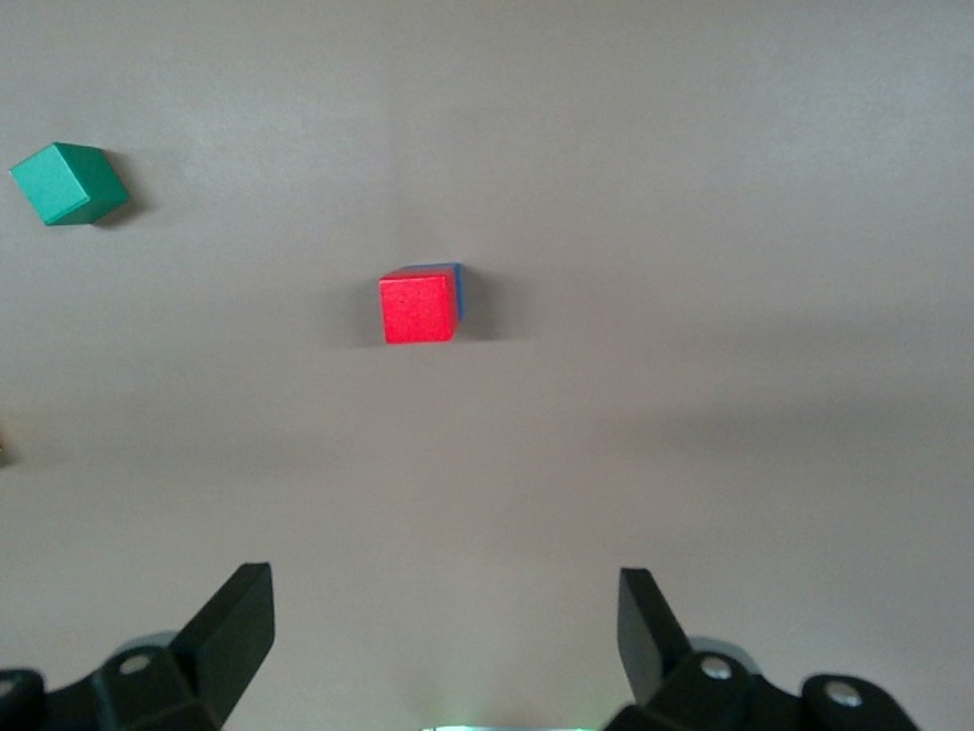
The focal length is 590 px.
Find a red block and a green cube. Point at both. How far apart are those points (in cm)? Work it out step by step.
Red block: at (417, 306), depth: about 42.7 cm
Green cube: at (67, 183), depth: about 45.8 cm
Offset across the image: about 29.7 cm
Depth offset = 45.8 - 42.7 = 3.1 cm
Distance = sqrt(offset across the image^2 + depth offset^2) = sqrt(29.7^2 + 3.1^2) = 29.9 cm
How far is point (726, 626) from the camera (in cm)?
59.3
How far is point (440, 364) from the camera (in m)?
0.539
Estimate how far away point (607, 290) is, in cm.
51.2
